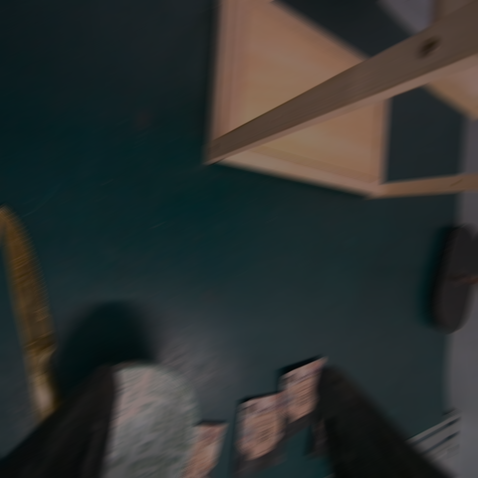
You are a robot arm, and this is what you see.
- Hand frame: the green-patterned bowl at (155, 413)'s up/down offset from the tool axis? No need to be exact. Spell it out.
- One hundred seventy-four millimetres down
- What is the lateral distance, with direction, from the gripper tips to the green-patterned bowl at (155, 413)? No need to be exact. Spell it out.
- Sixty millimetres left
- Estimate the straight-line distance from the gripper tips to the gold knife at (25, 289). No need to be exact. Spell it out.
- One hundred ninety-eight millimetres
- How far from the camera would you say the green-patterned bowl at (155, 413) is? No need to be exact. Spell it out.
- Two hundred fifty-seven millimetres
